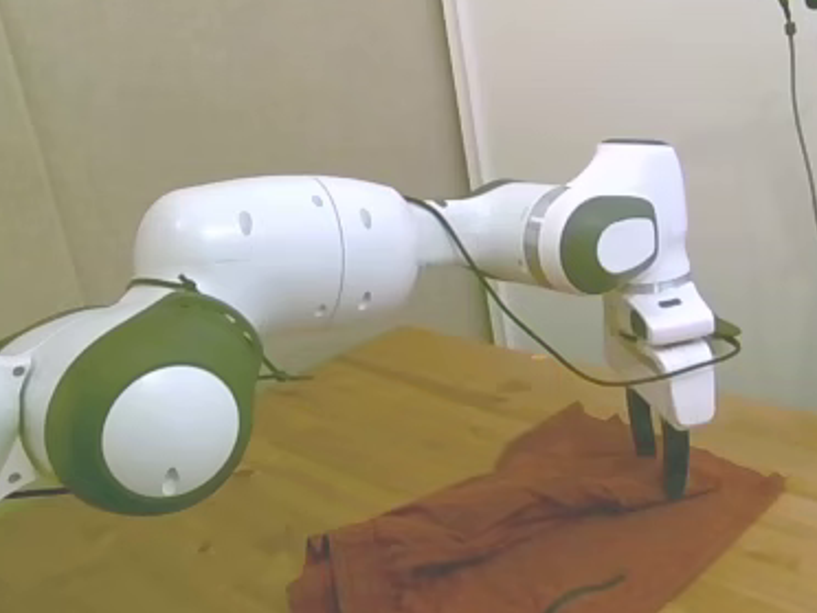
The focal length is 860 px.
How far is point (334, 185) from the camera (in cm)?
57.1
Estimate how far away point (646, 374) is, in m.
0.822
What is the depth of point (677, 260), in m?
0.798
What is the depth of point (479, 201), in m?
0.792
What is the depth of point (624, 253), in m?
0.730
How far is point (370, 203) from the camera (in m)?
0.574
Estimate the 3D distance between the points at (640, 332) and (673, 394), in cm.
6.2
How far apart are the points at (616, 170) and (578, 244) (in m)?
0.088
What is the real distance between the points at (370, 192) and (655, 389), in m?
0.361
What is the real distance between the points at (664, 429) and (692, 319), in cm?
12.6
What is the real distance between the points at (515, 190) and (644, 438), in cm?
31.3
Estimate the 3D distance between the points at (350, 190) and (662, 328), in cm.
31.7
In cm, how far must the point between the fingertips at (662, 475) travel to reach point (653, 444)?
4.1
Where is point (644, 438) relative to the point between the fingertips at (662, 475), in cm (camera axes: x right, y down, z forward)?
-1.4, -3.1, 2.9
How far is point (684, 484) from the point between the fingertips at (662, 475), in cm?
4.9
